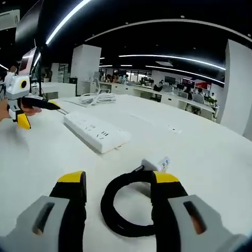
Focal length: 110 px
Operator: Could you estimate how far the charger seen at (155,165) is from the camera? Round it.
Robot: roughly 6 inches
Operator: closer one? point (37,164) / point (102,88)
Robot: point (37,164)
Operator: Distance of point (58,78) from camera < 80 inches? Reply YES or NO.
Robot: NO
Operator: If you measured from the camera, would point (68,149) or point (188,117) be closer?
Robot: point (68,149)
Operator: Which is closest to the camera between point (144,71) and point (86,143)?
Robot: point (86,143)
